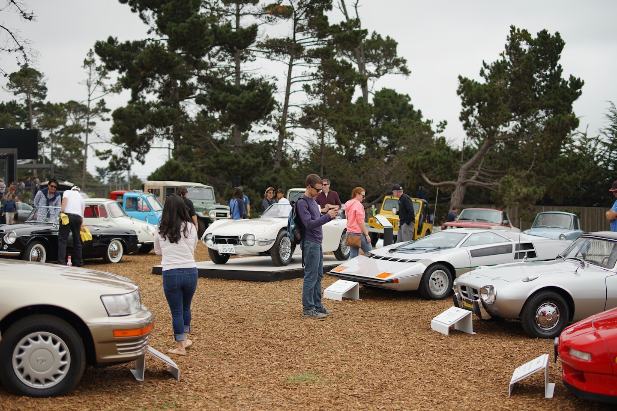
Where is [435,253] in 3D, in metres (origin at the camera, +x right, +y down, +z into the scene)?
(2.11, 0.80, 9.69)

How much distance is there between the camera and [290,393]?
16.5 feet

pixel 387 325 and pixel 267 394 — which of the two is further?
pixel 387 325

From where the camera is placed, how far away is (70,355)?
4414mm

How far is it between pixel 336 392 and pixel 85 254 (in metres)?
10.2

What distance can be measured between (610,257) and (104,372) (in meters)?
5.69

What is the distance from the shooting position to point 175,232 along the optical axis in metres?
5.78

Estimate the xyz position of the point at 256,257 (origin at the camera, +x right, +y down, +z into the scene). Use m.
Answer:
(-1.26, 1.27, 14.21)

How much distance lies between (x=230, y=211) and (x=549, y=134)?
17979 mm

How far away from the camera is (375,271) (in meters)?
9.42

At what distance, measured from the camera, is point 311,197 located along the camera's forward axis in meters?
7.99

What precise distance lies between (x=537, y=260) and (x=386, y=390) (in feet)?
15.7

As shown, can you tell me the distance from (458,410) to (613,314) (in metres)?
1.53

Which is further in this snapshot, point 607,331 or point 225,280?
point 225,280

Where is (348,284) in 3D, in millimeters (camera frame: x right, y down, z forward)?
(665, 1299, 9633)

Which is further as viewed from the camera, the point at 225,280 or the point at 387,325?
the point at 225,280

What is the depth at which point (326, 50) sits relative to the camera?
34.4m

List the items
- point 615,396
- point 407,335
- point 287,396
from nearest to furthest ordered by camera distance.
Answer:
point 615,396 < point 287,396 < point 407,335

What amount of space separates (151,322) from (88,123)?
5548 centimetres

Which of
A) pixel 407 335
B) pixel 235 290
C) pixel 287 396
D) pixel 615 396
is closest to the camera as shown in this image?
pixel 615 396

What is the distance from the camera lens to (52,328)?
14.3ft

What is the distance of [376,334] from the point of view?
730cm

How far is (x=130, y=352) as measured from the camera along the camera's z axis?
467 cm
